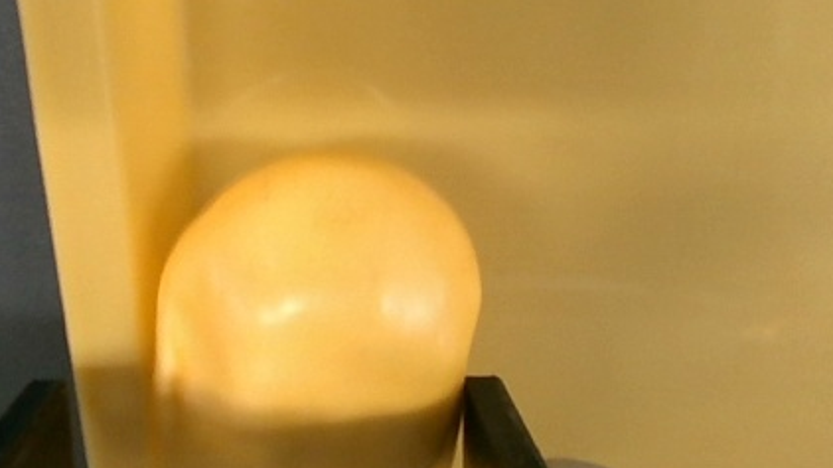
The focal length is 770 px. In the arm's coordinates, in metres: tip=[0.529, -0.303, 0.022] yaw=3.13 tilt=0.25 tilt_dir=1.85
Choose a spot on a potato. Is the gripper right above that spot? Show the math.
Potato: at (320, 299)
Where the gripper would land: (268, 436)
Offset right in the picture ≈ 0.010 m
Offset up in the picture ≈ 0.047 m
Picture right, in the arm's axes = (cos(yaw), sin(yaw)) = (cos(3.13), sin(3.13)) = (-1.000, 0.012)
Picture up, in the arm's axes = (-sin(yaw), cos(yaw)) = (-0.012, -1.000)
Move = offset right * picture right + offset up * picture up = 0.010 * (-1.000, 0.012) + 0.047 * (-0.012, -1.000) = (-0.011, -0.047) m
New position = tip + move = (0.529, -0.303) + (-0.011, -0.047) = (0.518, -0.350) m
Length of the move = sqrt((-0.011)^2 + (-0.047)^2) = 0.048 m
Lined up (within 0.02 m)? 0.048 >= 0.02, so no
